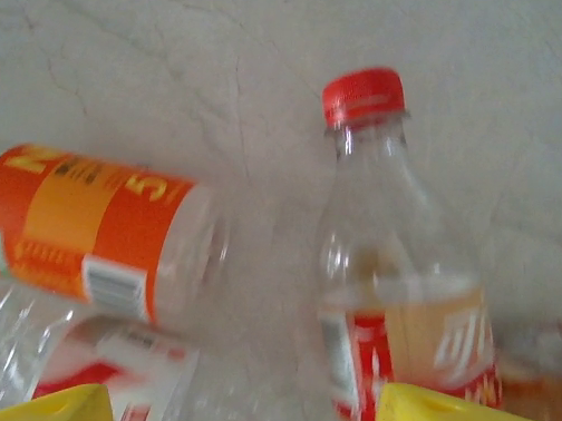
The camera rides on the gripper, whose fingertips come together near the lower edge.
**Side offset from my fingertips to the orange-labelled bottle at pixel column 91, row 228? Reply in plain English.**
The horizontal offset in the image from the tool tip to the orange-labelled bottle at pixel column 91, row 228 is 51 mm to the left.

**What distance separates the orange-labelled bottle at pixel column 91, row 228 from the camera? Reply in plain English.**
Looking through the camera, the orange-labelled bottle at pixel column 91, row 228 is about 149 mm away.

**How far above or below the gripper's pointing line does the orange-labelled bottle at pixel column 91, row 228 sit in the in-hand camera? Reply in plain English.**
To line the gripper up with the orange-labelled bottle at pixel column 91, row 228 in its own frame, it must move 11 mm up.

